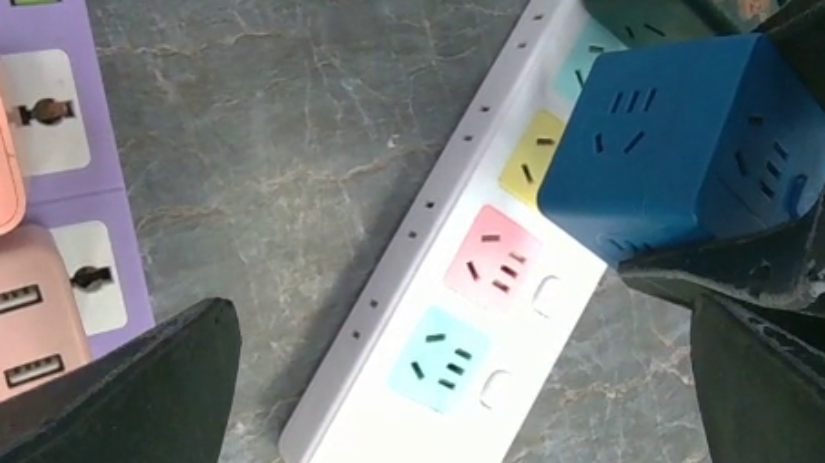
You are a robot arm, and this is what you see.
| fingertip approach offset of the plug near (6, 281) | 2.4 centimeters |
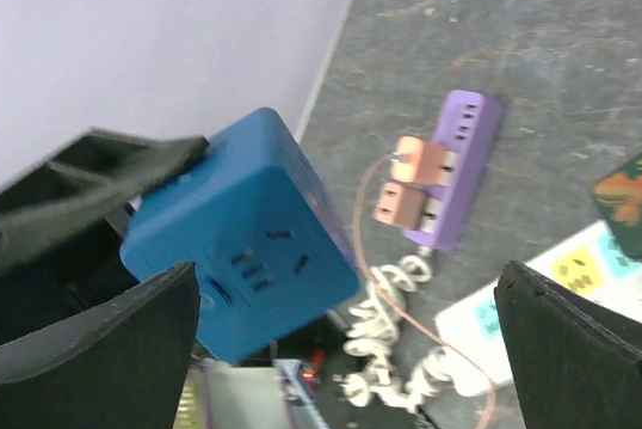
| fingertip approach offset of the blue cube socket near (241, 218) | 1.9 centimeters |
